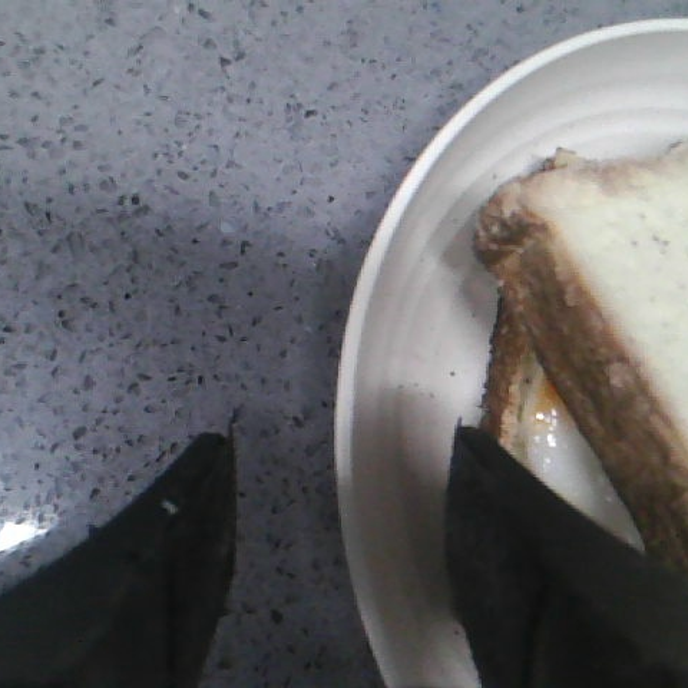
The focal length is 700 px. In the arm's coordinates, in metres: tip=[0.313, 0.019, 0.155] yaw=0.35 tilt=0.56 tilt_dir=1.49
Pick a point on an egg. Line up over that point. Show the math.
Egg: at (553, 430)
Going straight down, the gripper lands at: (287, 491)
Gap right in the picture ≈ 0.049 m
Gap up in the picture ≈ 0.014 m
Picture right, in the arm's axes = (cos(yaw), sin(yaw)) = (cos(0.35), sin(0.35)) = (0.939, 0.343)
Picture up, in the arm's axes = (-sin(yaw), cos(yaw)) = (-0.343, 0.939)
Move = gap right · picture right + gap up · picture up = 0.049 · (0.939, 0.343) + 0.014 · (-0.343, 0.939) = (0.041, 0.030) m
Target = tip + move = (0.313, 0.019) + (0.041, 0.030) = (0.354, 0.049) m
Distance to move = √(0.041² + 0.030²) = 0.051 m
Already lined up (within 0.02 m)? 0.051 ≥ 0.02, so no
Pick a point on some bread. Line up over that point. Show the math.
Bread: at (682, 287)
Going straight down, the gripper lands at: (287, 491)
Gap right in the picture ≈ 0.063 m
Gap up in the picture ≈ 0.041 m
Picture right, in the arm's axes = (cos(yaw), sin(yaw)) = (cos(0.35), sin(0.35)) = (0.939, 0.343)
Picture up, in the arm's axes = (-sin(yaw), cos(yaw)) = (-0.343, 0.939)
Move = gap right · picture right + gap up · picture up = 0.063 · (0.939, 0.343) + 0.041 · (-0.343, 0.939) = (0.045, 0.060) m
Target = tip + move = (0.313, 0.019) + (0.045, 0.060) = (0.358, 0.079) m
Distance to move = √(0.045² + 0.060²) = 0.075 m
Already lined up (within 0.02 m)? 0.075 ≥ 0.02, so no
